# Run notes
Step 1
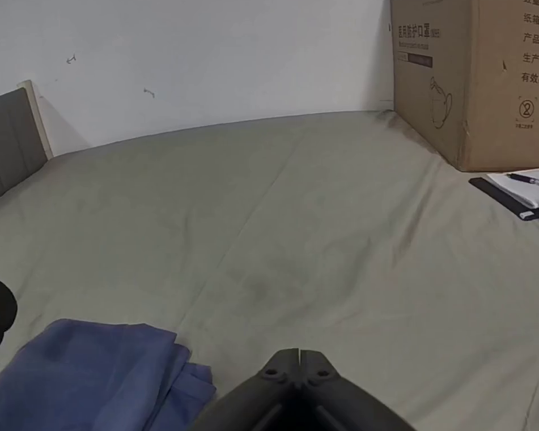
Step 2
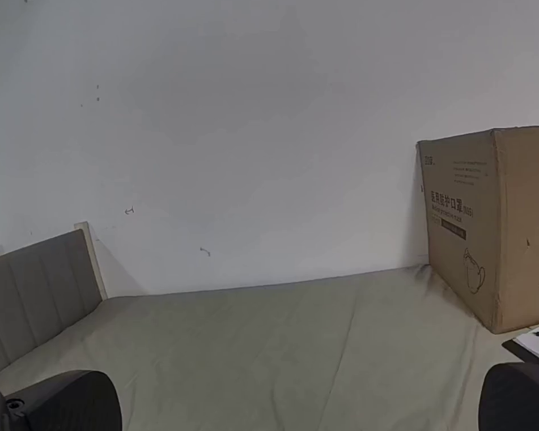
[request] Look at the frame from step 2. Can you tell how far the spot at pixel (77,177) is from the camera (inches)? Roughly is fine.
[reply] Around 55 inches.
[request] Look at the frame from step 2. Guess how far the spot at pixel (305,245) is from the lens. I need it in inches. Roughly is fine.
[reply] Around 51 inches.
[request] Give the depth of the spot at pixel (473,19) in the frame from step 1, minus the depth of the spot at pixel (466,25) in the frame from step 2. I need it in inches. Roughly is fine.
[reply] -23 inches.
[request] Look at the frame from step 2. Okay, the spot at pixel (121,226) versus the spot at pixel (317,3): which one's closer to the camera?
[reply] The spot at pixel (317,3).
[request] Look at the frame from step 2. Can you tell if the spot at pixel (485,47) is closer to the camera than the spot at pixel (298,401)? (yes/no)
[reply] No.
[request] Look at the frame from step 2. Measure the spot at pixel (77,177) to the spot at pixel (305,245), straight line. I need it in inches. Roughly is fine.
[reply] Around 45 inches.
